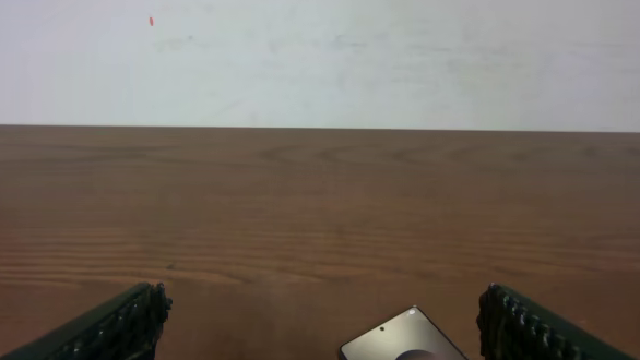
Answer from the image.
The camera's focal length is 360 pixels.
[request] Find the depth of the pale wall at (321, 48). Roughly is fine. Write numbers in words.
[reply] fifty-five centimetres
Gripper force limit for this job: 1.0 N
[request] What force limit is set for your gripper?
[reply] 1.0 N
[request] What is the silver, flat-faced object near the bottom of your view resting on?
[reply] A brown wood-grain surface
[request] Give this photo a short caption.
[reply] Silver device on a brown wooden surface
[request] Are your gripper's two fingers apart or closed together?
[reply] They are wide apart.
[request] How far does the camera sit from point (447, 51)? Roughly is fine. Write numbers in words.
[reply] fifty-seven centimetres
